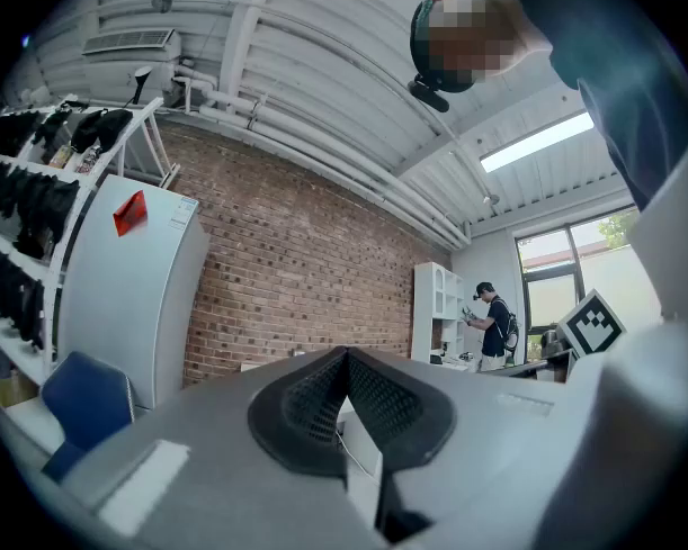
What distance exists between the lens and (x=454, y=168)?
1.52 meters

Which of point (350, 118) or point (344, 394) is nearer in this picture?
point (344, 394)

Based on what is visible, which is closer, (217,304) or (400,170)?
(217,304)

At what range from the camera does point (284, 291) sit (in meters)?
1.23

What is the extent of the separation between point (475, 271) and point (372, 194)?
7.050 feet

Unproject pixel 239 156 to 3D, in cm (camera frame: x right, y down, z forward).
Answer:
(-90.0, -99.7, 112.8)

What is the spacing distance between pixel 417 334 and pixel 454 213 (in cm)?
192.6

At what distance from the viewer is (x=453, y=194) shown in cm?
191.4

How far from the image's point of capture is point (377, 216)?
1874mm

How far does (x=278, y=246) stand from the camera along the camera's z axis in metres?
1.25

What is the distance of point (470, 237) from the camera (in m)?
2.36

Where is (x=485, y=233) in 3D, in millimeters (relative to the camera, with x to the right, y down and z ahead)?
(2330, -659, 2258)

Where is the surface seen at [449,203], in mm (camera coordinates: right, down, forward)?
(1524, -1025, 2087)

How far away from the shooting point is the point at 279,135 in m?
1.08

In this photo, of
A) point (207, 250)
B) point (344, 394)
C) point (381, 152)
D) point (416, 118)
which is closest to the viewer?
point (344, 394)

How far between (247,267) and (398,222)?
5.883 feet

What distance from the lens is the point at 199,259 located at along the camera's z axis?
0.80 m

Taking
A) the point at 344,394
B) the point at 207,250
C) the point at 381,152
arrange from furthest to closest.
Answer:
the point at 381,152
the point at 207,250
the point at 344,394

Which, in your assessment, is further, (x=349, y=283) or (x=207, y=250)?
(x=349, y=283)

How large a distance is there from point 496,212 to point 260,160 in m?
3.23

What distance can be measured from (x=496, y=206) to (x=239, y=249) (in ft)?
10.70

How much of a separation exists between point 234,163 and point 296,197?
611mm

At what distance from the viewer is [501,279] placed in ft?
6.64
